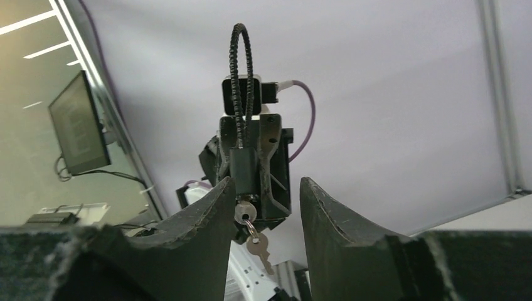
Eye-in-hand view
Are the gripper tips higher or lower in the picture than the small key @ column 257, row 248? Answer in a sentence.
In the picture, the gripper tips appear higher than the small key @ column 257, row 248.
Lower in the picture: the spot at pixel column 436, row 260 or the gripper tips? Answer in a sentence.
The spot at pixel column 436, row 260 is lower in the picture.
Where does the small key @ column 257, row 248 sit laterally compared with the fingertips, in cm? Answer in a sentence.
I'd say 0.6 cm to the left.
